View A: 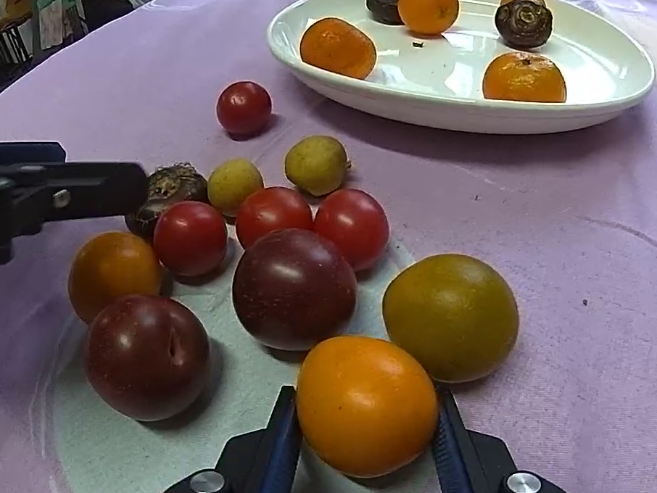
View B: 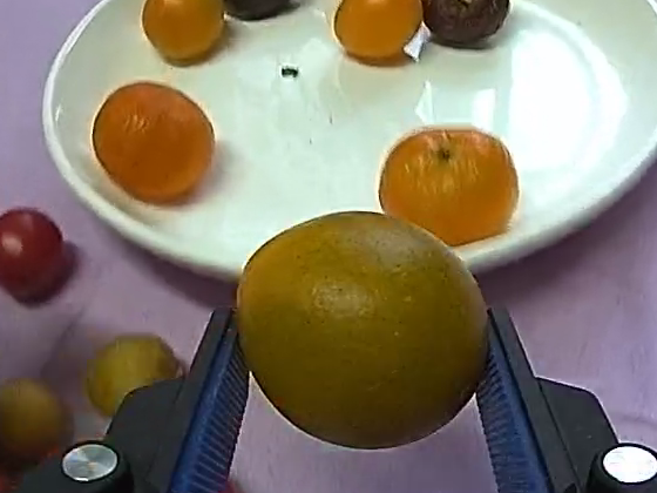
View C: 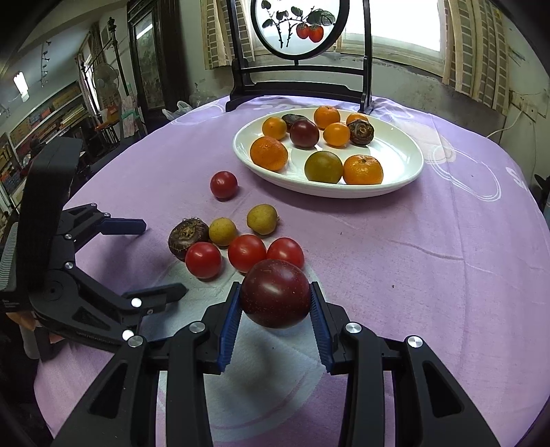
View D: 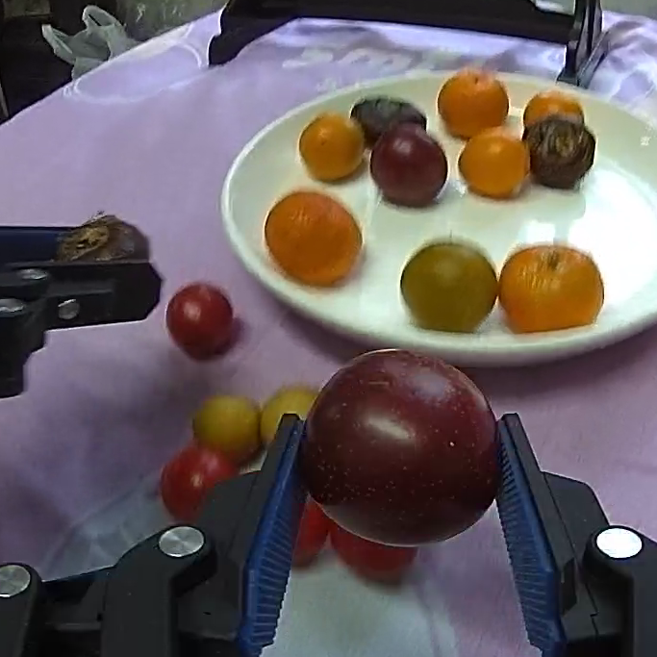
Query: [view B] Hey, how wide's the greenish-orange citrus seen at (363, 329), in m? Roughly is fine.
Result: 0.04
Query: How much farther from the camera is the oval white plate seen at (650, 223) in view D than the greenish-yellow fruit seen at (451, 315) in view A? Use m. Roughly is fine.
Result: 0.18
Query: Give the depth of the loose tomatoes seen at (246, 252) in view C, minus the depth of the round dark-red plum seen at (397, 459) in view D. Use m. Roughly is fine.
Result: 0.05
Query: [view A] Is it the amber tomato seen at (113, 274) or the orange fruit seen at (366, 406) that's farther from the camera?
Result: amber tomato
